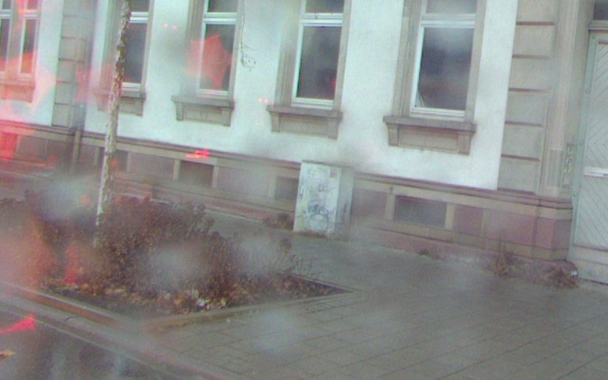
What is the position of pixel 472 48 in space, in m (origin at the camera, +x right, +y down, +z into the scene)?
(2.33, -1.90, 10.52)

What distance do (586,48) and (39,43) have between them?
39.1 feet

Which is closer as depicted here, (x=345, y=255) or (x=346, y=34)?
(x=345, y=255)

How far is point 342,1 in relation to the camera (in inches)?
489

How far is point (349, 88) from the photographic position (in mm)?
11832

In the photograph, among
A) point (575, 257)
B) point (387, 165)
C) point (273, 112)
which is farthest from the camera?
point (273, 112)

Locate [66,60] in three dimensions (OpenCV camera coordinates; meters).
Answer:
(-4.56, -2.47, 16.56)

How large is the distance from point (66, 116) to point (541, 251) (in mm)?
10525

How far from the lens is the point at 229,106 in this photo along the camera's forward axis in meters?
13.5

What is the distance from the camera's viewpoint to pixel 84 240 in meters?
7.86

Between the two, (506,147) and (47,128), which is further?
(47,128)

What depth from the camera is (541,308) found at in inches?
298

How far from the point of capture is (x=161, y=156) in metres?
14.7

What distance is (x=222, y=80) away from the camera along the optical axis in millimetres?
13426

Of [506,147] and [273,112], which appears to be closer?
[506,147]

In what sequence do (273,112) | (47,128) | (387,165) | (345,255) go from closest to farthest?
(345,255), (387,165), (273,112), (47,128)

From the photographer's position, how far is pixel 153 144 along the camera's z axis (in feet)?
49.1

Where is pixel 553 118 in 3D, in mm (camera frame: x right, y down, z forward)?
(3155, -874, 9464)

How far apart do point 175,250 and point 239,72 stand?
613 cm

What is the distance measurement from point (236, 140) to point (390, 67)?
3332 mm

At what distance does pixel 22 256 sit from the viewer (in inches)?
299

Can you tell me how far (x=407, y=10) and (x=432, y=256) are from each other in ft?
11.4

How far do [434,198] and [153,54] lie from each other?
6.82 meters
